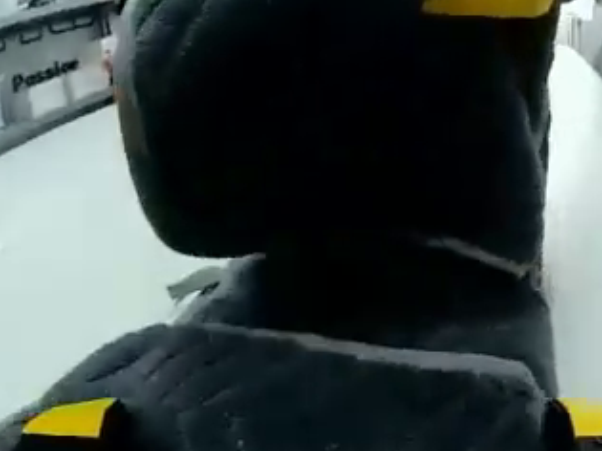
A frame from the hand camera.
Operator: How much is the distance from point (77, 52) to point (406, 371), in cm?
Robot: They're about 305 cm apart.
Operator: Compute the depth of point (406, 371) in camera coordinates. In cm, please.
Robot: Maybe 11 cm.
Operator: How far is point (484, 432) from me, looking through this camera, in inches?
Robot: The depth is 3 in.
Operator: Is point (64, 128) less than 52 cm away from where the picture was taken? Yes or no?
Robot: no
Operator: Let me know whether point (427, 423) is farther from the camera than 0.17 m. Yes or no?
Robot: no
